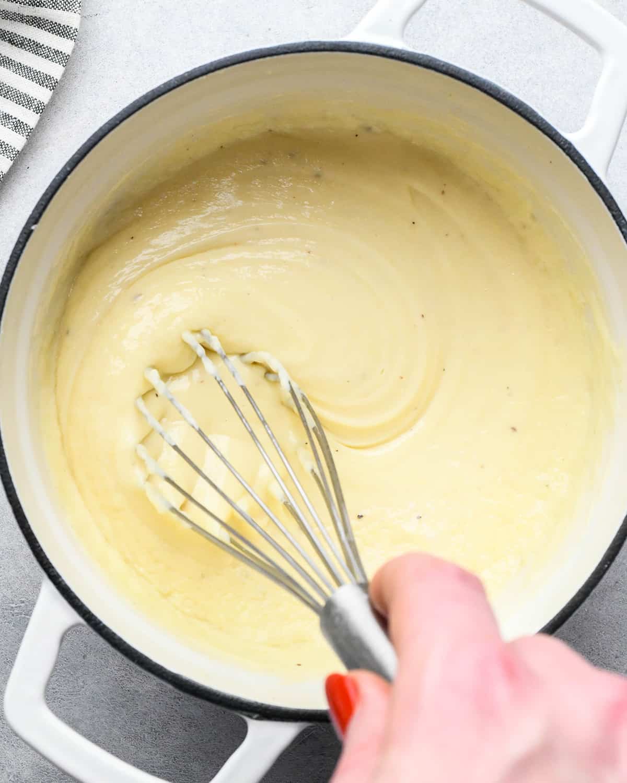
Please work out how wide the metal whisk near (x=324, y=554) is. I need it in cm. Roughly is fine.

Maybe 5cm.

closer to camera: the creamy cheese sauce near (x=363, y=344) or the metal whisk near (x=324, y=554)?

The metal whisk is closer.

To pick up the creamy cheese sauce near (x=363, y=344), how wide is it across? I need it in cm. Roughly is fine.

About 24cm.

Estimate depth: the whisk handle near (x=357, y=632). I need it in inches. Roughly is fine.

It's about 14in away.

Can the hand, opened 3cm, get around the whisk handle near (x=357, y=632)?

yes

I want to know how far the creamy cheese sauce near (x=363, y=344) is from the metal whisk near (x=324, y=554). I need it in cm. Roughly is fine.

Somewhere around 12cm.

